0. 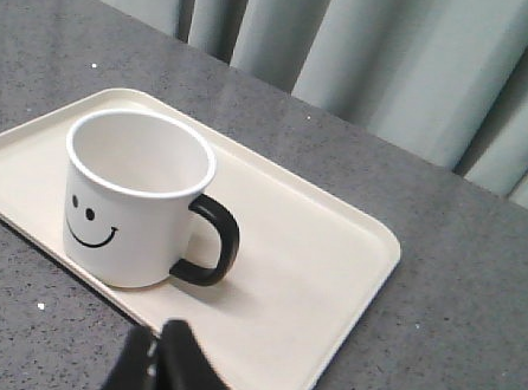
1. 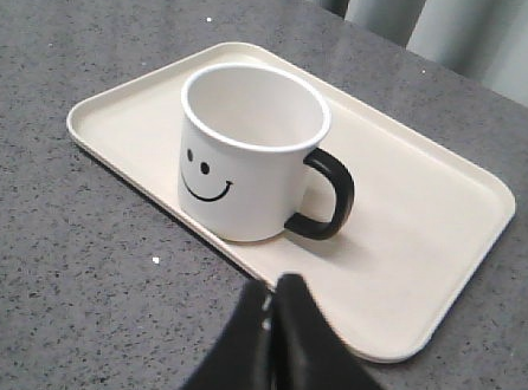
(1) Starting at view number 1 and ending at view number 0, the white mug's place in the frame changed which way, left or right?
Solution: left
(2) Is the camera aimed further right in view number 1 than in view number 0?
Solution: no
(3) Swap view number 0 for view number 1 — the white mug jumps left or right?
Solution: right
